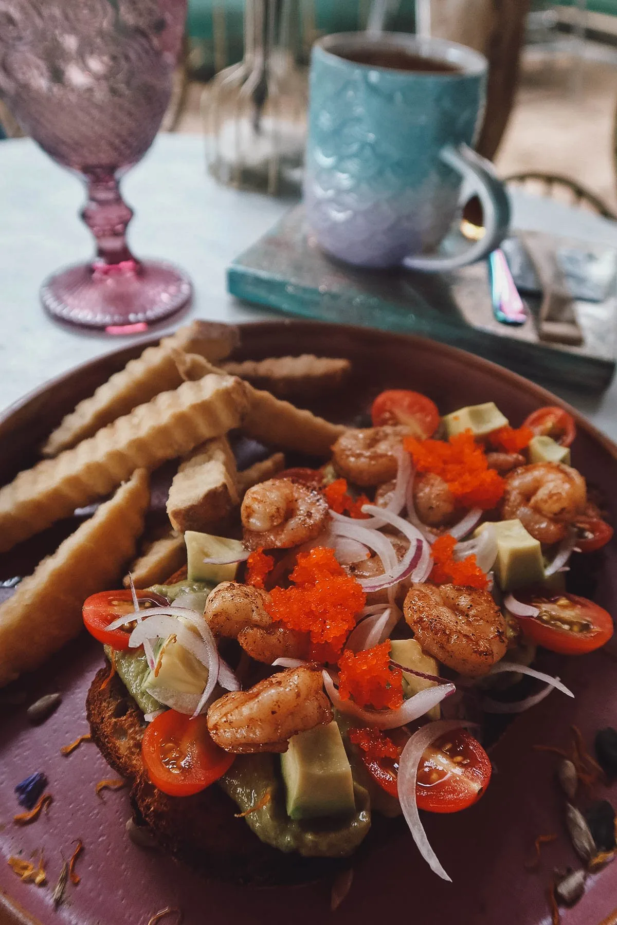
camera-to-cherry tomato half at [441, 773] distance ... 21 centimetres
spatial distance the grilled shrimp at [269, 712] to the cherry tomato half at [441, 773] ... 5 centimetres
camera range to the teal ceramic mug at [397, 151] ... 36 centimetres
